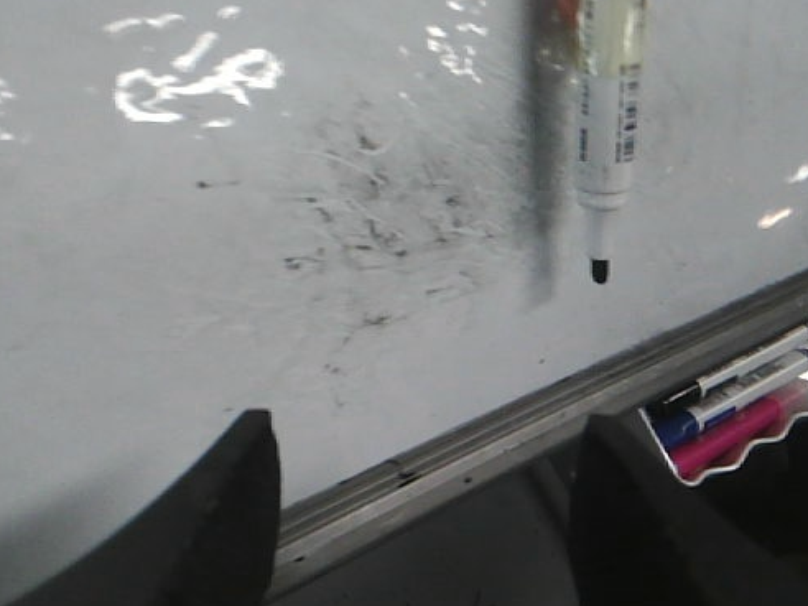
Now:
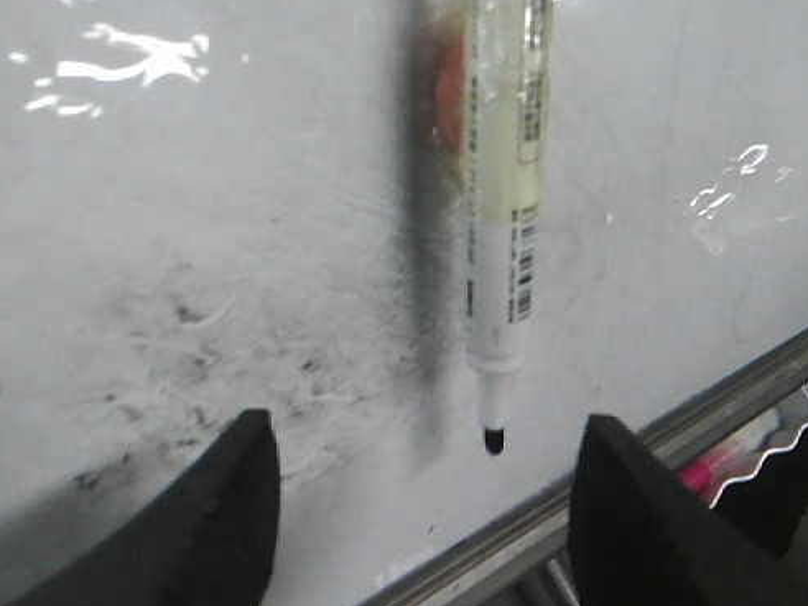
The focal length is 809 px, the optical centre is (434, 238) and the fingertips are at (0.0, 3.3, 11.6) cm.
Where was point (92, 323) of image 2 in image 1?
[302, 139]
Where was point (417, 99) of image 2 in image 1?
out of view
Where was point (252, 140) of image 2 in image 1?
[416, 7]
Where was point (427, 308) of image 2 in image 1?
[542, 167]
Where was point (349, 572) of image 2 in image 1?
[477, 386]
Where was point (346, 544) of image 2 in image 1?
[474, 361]
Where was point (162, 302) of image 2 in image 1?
[349, 129]
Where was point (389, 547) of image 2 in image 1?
[508, 371]
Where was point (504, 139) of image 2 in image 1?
[616, 5]
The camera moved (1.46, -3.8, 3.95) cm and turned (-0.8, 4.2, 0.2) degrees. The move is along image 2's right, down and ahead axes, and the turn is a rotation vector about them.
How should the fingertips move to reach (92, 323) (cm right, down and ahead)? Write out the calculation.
Match in image 1: (302, 139)
Lens distortion: small
With the camera's turn undone = (302, 139) rotated by (0.8, -4.2, -0.2) degrees = (240, 127)
Disparity in y = 127 - 323 = -196 px
Pixels from centre = 127 - 238 = -111 px
Depth = (focal length * move down - pixels from centre * move ahead) / disparity = (809 * (-3.8) - (-111) * 3.95) / (-196) = (-3074.2 - (-438.45)) / (-196) = -2635.75 / (-196) = 13.4 cm
Right of the camera = (x - centre x) * depth / focal length = (92 - 434) * 13.4 / 809 = -5.7 cm
Down from the camera = (y - centre y) * depth / focal length = (323 - 238) * 13.4 / 809 = 1.4 cm
Offset = (right, down, depth) - fingertips = (-5.7, 1.4, 13.4) - (0.0, 3.3, 11.6) = (-5.7, -1.9, 1.8) cm
Would closing now pinch that exact spot? no
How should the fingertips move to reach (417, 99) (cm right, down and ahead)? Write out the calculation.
Match in image 1: out of view, so can't triangulate
Depth ~ 16.6 cm
Right of the camera = (x - centre x) * depth / focal length = (417 - 434) * 16.6 / 809 = -0.3 cm
Down from the camera = (y - centre y) * depth / focal length = (99 - 238) * 16.6 / 809 = -2.9 cm
Offset = (right, down, depth) - fingertips = (-0.3, -2.9, 16.6) - (0.0, 3.3, 11.6) = (-0.3, -6.2, 5.0) cm
Would closing now pinch that exact spot? no
